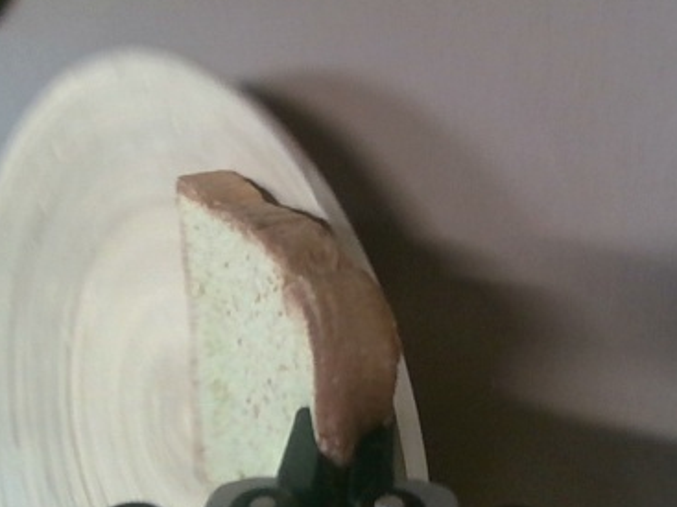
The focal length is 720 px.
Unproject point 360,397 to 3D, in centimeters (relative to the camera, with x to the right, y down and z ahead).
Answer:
(0.5, 2.9, 14.8)

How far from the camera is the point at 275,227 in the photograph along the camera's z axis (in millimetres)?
186

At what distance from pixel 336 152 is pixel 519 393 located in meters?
0.108

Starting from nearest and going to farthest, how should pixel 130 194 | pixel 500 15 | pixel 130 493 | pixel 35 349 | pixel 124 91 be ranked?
pixel 500 15 < pixel 124 91 < pixel 130 194 < pixel 130 493 < pixel 35 349

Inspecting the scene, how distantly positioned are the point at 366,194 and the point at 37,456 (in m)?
0.244

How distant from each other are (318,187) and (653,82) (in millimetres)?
100

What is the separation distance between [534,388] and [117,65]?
0.194 m

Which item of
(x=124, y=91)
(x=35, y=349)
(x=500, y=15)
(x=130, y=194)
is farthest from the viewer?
(x=35, y=349)

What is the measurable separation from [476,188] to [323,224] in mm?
50

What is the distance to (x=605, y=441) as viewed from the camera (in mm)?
198

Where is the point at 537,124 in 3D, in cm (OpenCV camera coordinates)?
(5.9, -3.8, 20.5)

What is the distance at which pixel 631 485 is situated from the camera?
0.636 feet

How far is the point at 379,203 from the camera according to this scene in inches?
9.85

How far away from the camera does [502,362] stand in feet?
0.721

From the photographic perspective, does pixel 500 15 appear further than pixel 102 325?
No

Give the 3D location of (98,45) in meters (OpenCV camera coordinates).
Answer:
(-0.126, -0.111, 0.380)

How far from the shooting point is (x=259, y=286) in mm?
190

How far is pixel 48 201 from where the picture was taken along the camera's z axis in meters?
0.350

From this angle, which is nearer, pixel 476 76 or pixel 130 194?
pixel 476 76

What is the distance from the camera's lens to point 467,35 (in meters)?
0.220

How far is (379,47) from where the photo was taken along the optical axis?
0.806ft

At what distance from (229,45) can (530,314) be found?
6.90 inches

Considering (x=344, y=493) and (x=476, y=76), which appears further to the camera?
(x=476, y=76)
